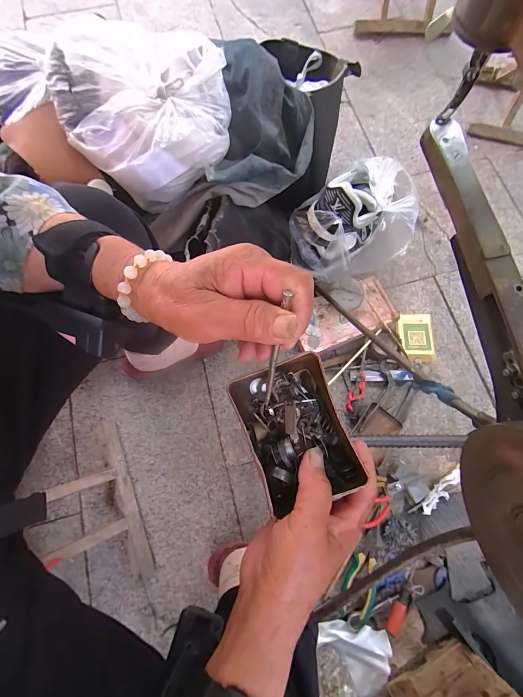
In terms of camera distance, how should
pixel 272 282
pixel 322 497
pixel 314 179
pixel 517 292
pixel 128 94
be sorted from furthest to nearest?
pixel 314 179 > pixel 128 94 > pixel 517 292 > pixel 322 497 > pixel 272 282

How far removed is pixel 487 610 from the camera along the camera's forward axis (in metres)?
0.538

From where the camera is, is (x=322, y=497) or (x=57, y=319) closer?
(x=322, y=497)

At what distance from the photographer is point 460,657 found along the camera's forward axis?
50.3cm

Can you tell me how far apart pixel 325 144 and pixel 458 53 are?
1.784 feet

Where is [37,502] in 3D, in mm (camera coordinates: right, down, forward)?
(-205, 141, 283)

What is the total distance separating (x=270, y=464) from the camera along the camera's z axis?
0.813ft

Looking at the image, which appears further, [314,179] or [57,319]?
[314,179]

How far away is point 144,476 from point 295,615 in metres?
0.524

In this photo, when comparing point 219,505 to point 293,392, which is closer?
point 293,392

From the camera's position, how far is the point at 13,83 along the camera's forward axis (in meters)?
0.577

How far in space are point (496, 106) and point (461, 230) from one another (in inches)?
37.49

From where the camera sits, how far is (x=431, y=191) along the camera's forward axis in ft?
2.727

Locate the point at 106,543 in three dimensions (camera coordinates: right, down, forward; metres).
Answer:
(-0.302, 0.380, 0.604)

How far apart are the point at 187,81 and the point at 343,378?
1.990 feet

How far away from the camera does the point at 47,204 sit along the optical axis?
22.4cm

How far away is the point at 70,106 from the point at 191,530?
77.0cm

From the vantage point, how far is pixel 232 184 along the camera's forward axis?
21.47 inches

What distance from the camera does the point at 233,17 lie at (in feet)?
3.657

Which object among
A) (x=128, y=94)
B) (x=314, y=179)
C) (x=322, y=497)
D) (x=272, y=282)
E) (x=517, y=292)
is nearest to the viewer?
(x=272, y=282)

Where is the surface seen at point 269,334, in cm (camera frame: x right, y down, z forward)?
(0.4, -0.8, 17.3)

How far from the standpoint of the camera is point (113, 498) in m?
0.626

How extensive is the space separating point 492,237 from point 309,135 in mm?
456
